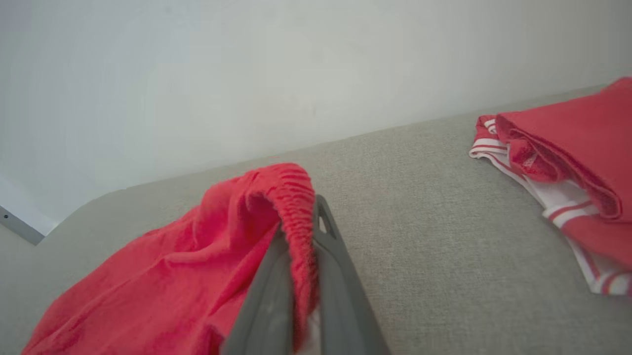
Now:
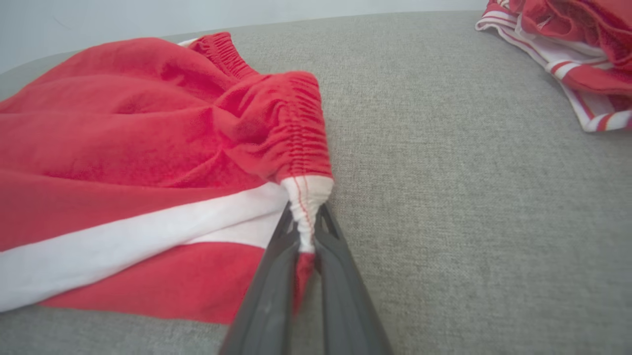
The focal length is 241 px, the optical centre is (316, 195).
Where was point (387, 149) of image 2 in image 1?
[411, 331]
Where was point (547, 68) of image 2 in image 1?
[545, 213]
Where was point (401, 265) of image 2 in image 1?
out of view
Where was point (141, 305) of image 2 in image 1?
out of view
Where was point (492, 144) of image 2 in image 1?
[505, 318]
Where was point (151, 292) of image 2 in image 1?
out of view
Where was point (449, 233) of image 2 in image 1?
out of view
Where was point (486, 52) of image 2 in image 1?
[484, 189]
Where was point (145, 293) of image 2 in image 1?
out of view
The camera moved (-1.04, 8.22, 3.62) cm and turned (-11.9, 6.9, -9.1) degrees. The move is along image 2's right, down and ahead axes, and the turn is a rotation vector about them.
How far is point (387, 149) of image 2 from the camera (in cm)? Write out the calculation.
In image 1: (411, 331)
Lens distortion: small
Without the rotation = (411, 331) rotated by (11.9, -6.9, 9.1) degrees = (356, 277)
Parallax in y = 277 − 149 = 128 px
Pixels from centre = 277 − 195 = 82 px
Depth = (focal length × move down − pixels from centre × move ahead) ÷ parallax = (241 × 8.22 − 82 × 3.62) ÷ 128 = (1981.02 − 296.84) ÷ 128 = 1684.18 ÷ 128 = 13.2 cm
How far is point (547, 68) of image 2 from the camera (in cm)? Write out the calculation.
In image 1: (545, 213)
Lens distortion: too large to triangulate
Estimated depth ≈ 14.7 cm
